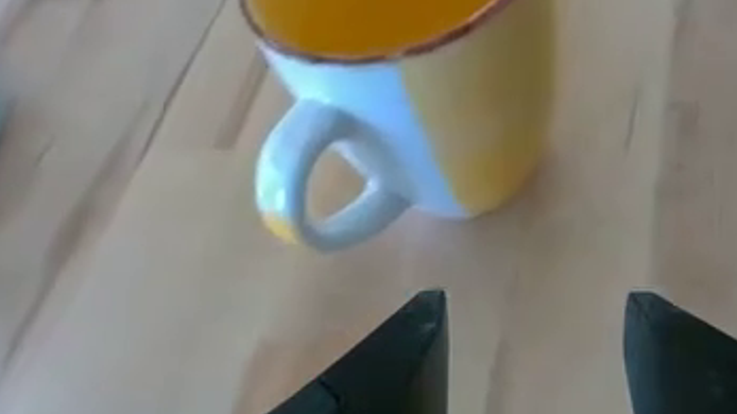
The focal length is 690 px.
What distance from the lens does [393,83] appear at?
170 millimetres

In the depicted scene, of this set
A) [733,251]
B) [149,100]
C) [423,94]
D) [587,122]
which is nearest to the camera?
[423,94]

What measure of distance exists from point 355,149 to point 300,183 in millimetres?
19

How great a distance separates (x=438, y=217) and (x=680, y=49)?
0.120 meters

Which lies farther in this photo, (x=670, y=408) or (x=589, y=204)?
(x=589, y=204)

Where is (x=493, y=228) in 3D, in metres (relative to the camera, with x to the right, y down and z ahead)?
(0.046, 0.008, 0.249)

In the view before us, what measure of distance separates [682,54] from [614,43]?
2.8 cm

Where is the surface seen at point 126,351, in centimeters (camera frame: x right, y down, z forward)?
(-8.9, 5.4, 27.3)

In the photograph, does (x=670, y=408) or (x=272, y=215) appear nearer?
(x=670, y=408)

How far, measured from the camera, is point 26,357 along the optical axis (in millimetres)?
287

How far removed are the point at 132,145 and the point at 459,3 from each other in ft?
0.568

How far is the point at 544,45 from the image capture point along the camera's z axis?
18.8 centimetres

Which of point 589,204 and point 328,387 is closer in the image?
point 328,387

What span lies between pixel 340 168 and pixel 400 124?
0.343 ft

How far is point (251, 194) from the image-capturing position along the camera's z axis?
0.293 m

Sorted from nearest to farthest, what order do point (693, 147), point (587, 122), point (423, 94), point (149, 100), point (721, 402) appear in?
point (721, 402) < point (423, 94) < point (693, 147) < point (587, 122) < point (149, 100)

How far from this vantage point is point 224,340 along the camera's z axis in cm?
26.2

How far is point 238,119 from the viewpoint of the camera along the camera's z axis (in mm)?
318

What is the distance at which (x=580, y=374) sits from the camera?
0.212 m

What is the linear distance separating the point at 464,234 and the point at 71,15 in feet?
0.881

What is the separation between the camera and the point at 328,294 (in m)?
0.258

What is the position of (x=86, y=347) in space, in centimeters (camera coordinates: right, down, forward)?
(-10.6, 5.3, 28.0)

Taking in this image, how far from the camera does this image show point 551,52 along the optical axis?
0.196m
